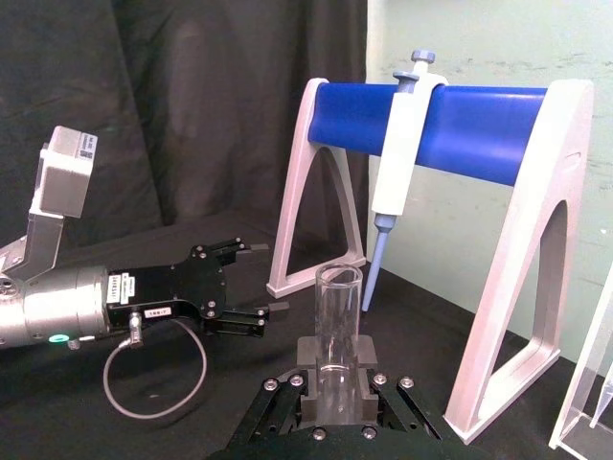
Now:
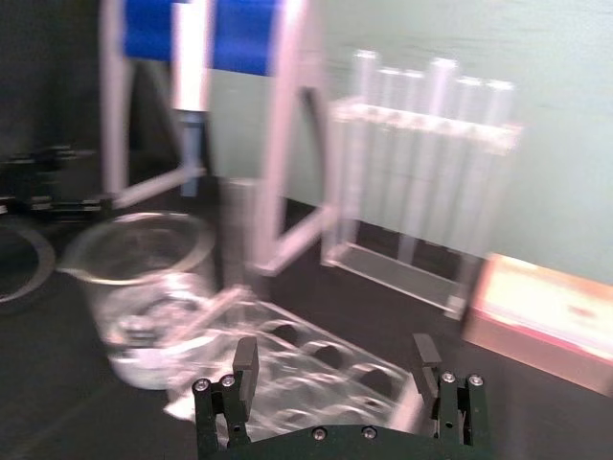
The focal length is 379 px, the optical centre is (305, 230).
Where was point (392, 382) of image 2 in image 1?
out of view
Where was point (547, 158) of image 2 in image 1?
out of view
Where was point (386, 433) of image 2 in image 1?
on the gripper
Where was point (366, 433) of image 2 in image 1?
on the gripper
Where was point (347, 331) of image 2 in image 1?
out of view
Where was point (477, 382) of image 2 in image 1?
on the gripper
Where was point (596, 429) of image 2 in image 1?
out of view
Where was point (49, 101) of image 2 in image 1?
[226, 172]
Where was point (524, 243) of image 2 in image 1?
out of view
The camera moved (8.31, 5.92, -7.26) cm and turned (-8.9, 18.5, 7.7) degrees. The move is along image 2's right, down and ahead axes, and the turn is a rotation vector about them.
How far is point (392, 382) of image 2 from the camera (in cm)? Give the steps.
Match in image 1: out of view, so can't triangulate
Depth by eye ≈ 31.7 cm
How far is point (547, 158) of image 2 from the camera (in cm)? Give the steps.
Match in image 1: out of view, so can't triangulate
Depth by eye ≈ 64.9 cm
